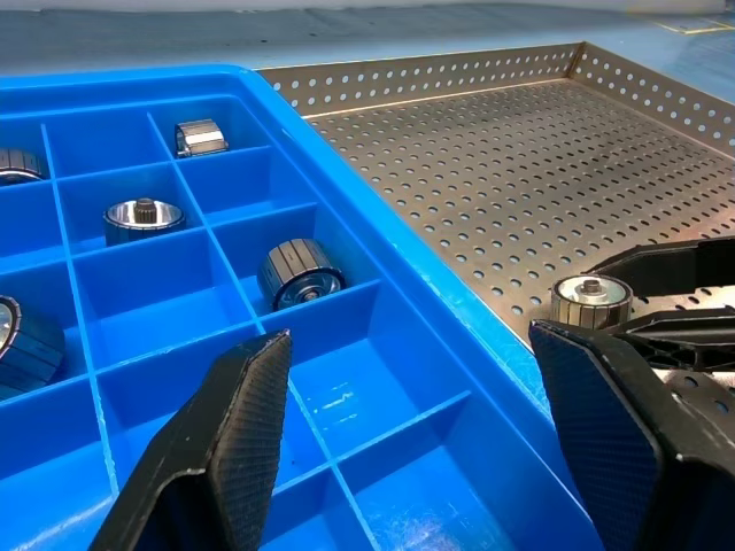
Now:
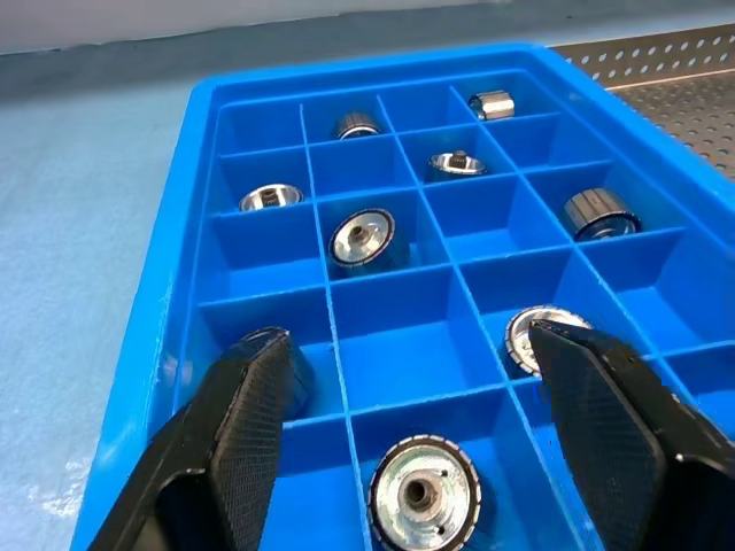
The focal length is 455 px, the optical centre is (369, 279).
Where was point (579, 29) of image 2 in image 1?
[321, 48]
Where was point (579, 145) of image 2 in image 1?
[289, 184]
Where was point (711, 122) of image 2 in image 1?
[431, 148]
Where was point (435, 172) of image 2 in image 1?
[112, 228]
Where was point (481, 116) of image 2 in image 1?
[186, 150]
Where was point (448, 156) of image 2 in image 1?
[132, 206]
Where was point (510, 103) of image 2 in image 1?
[218, 135]
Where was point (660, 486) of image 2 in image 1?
on the gripper
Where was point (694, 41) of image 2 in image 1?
[413, 70]
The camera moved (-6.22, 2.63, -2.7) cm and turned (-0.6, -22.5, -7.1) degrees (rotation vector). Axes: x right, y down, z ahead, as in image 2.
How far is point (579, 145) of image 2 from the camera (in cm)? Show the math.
Match in image 1: (289, 184)
Lens distortion: small
With the camera's turn undone = (289, 184) rotated by (0.6, 22.5, 7.1) degrees = (483, 180)
Disparity in x = 483 - 579 = -96 px
Pixels from centre = 483 - 369 = 114 px
Depth = (focal length · move right - pixels from centre · move ahead) / disparity = (455 · (-6.22) - 114 · (-2.7)) / (-96) = (-2830.1 - (-307.8)) / (-96) = -2522.3 / (-96) = 26.3 cm
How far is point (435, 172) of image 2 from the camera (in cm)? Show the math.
Match in image 1: (112, 228)
Lens distortion: small
With the camera's turn undone = (112, 228) rotated by (0.6, 22.5, 7.1) degrees = (320, 212)
Disparity in x = 320 - 435 = -115 px
Pixels from centre = 320 - 369 = -49 px
Depth = (focal length · move right - pixels from centre · move ahead) / disparity = (455 · (-6.22) - (-49) · (-2.7)) / (-115) = (-2830.1 - 132.3) / (-115) = -2962.4 / (-115) = 25.8 cm
